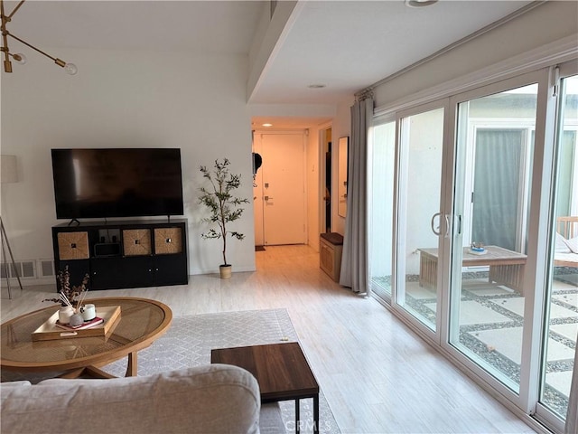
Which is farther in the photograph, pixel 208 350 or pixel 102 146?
pixel 102 146

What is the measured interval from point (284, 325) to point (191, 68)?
137 inches

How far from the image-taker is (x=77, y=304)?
2598 millimetres

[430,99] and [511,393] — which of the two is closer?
[511,393]

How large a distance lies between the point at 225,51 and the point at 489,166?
363 centimetres

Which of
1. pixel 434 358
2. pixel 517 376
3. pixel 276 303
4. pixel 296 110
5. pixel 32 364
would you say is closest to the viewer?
pixel 32 364

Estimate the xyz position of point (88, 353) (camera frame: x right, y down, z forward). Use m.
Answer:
(-1.09, 0.74, 2.14)

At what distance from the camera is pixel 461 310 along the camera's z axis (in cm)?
298

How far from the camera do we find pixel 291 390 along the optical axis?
5.04 ft

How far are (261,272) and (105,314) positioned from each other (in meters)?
3.05

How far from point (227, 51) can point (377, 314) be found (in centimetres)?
366

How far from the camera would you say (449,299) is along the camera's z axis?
9.93ft

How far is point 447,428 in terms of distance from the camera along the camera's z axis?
218cm

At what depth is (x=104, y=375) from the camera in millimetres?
2213

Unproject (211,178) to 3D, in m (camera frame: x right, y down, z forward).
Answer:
(-1.04, -0.52, 5.30)

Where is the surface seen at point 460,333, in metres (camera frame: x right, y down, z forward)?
(1.30, 0.88, 2.98)

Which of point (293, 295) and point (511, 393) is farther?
point (293, 295)

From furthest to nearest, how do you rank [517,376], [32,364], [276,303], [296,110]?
1. [296,110]
2. [276,303]
3. [517,376]
4. [32,364]

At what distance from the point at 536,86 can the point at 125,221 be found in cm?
447

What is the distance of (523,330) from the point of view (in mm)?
2289

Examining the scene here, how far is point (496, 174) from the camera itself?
2576 mm

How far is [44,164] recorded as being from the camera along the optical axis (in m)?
4.88

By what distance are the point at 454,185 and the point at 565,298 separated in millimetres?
1095
